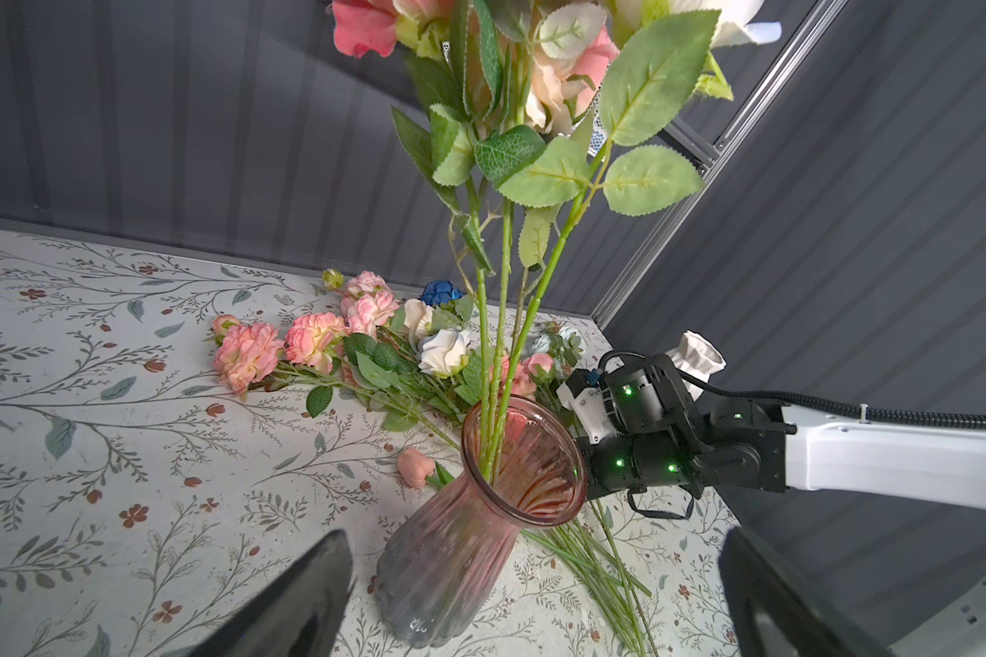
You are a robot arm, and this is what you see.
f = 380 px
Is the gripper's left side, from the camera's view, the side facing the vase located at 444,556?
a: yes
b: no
a: yes

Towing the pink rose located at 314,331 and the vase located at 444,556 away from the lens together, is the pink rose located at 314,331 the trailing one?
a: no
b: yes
a: no

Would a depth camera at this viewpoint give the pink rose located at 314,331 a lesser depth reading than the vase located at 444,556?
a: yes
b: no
b: no

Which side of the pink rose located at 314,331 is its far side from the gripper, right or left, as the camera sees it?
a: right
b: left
b: left

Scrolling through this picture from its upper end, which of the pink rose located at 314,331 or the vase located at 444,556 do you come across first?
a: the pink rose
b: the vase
a: the pink rose

